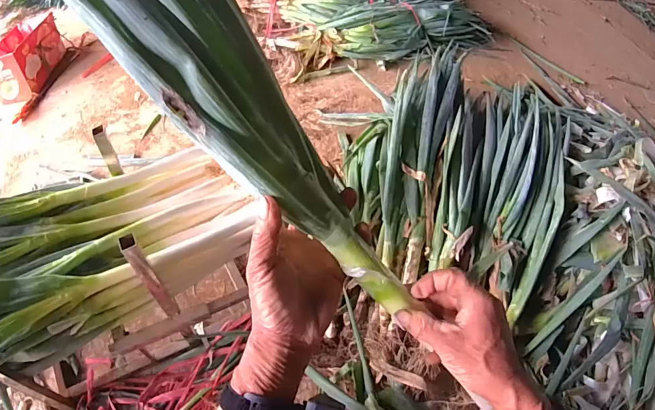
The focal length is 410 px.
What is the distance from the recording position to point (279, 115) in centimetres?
36.3

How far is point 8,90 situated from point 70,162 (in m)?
0.66

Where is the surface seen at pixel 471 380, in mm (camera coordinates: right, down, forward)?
(123, 145, 306)

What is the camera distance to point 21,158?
3.923ft

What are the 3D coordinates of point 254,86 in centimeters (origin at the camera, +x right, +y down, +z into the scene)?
(-6.5, -10.8, 35.7)

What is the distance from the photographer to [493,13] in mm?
1986

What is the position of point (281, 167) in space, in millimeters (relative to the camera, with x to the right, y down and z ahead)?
(-38, -31, 337)

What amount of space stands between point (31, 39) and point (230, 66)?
1.68 metres

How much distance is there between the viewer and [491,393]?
0.30 m

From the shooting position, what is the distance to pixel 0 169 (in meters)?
1.17

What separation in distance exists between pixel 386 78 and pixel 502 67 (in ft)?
1.99

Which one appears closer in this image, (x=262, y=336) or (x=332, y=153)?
(x=262, y=336)

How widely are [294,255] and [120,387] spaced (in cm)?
69.1

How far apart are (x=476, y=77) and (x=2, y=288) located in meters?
1.66

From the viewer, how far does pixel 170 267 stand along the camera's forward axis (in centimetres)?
65.4

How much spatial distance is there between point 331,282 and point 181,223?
16.05 inches

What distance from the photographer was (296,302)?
338 millimetres

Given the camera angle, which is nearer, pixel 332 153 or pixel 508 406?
pixel 508 406

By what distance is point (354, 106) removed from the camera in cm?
137.5

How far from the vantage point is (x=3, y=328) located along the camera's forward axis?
45.2 centimetres
